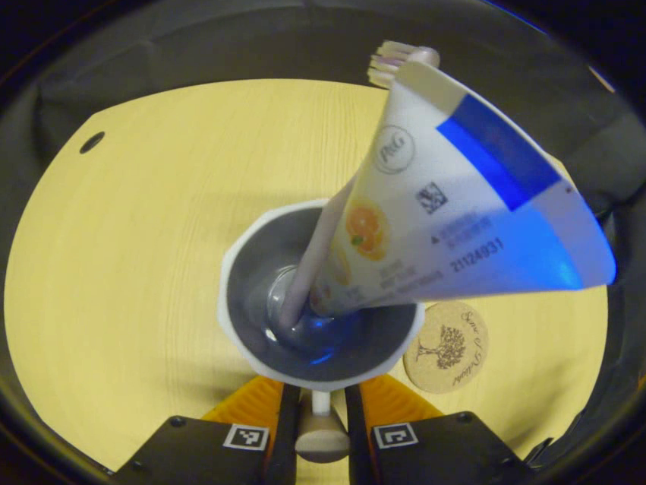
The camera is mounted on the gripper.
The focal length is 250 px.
distance camera pixel 216,106 26.4cm.
Give me the range from the camera to pixel 235,402. 8.1cm.
Give me the range from the camera to pixel 241,217. 20.0cm.
Say the depth of pixel 207,354. 15.3cm.
What depth does the camera see pixel 209,165 at? 21.9cm.
